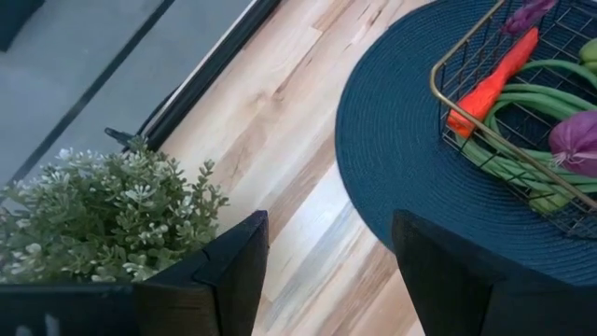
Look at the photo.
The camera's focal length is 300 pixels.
### Loading items starting from the right side of the image, is the bushy plant at [110, 217] loaded after or before the orange carrot at [478, 102]?
after

### Which direction, left or right as seen by the camera, moves the bushy plant at [110, 217] horizontally farther from the orange carrot at [478, 102]?
left

### Which side of the image, left or right, is nearer to the basket at [566, 26]?
right

